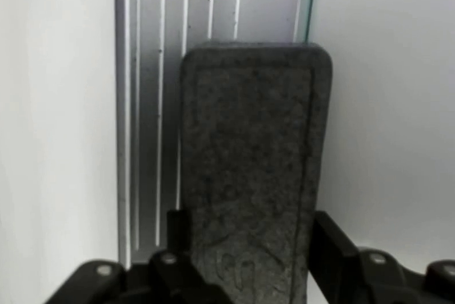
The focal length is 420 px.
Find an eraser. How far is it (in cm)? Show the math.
Location: (251, 154)
Edges: (180, 184), (317, 187)
Size in pixels = √((317 - 180)² + (187 - 184)²) = 137 px
Actual size ≈ 4.7 cm
Depth = focal length × actual size / size in pixels = 420 × 4.7 / 137 = 14.4 cm
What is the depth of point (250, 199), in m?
0.14
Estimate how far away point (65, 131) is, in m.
0.35
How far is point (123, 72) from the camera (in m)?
0.15
